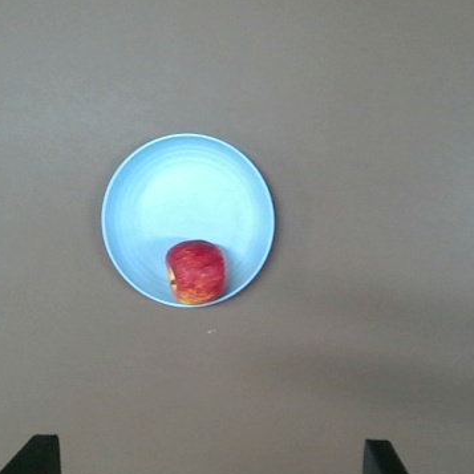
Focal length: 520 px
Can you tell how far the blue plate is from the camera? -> 61.0cm
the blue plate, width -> 20.3cm
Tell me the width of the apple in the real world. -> 6.5cm
